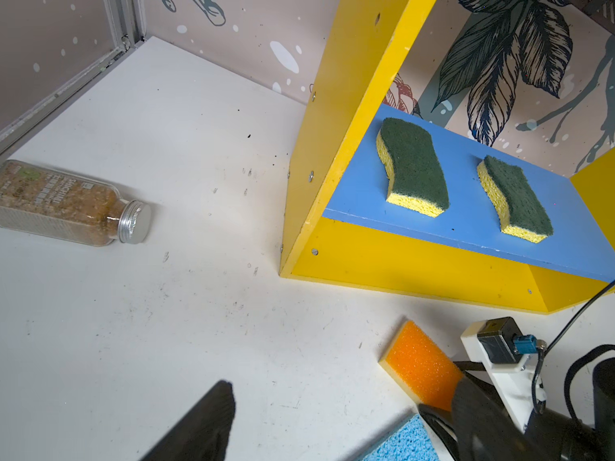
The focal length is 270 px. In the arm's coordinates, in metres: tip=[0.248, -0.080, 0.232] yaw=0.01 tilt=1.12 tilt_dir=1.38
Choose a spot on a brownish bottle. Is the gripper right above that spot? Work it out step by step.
Brownish bottle: at (61, 202)
Going straight down, the gripper lands at: (248, 425)
Offset right in the picture ≈ -0.202 m
Offset up in the picture ≈ 0.156 m
Picture right, in the arm's axes = (cos(yaw), sin(yaw)) = (cos(0.01), sin(0.01)) = (1.000, 0.010)
Picture up, in the arm's axes = (-sin(yaw), cos(yaw)) = (-0.010, 1.000)
Move = offset right × picture right + offset up × picture up = -0.202 × (1.000, 0.010) + 0.156 × (-0.010, 1.000) = (-0.204, 0.154) m
Goal = tip + move = (0.248, -0.080) + (-0.204, 0.154) = (0.044, 0.074) m
Length of the move = √((-0.204)² + 0.154²) = 0.256 m
Lined up (within 0.02 m)? 0.256 ≥ 0.02, so no
